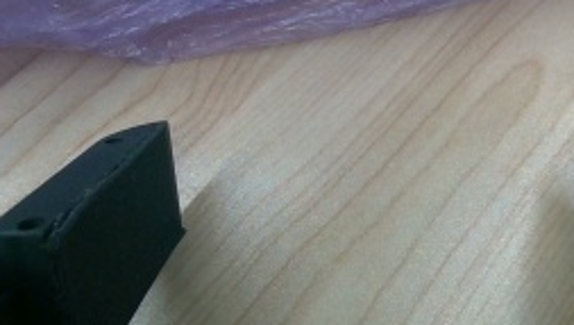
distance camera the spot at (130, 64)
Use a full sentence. The depth of the spot at (130, 64) is 12.3 cm.
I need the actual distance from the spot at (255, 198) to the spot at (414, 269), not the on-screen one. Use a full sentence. The straight-line distance between the spot at (255, 198) and the spot at (414, 269) is 3.5 cm.
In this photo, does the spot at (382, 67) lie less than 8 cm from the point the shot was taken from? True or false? false
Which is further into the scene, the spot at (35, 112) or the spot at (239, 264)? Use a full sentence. Comparing the spot at (35, 112) with the spot at (239, 264), the object at greater depth is the spot at (35, 112).
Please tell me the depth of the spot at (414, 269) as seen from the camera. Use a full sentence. The camera's distance to the spot at (414, 269) comes out to 9.5 cm.
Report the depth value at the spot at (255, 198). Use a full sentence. In this image, the depth of the spot at (255, 198) is roughly 10.5 cm.
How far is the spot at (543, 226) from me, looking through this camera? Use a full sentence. The spot at (543, 226) is at a depth of 9.5 cm.
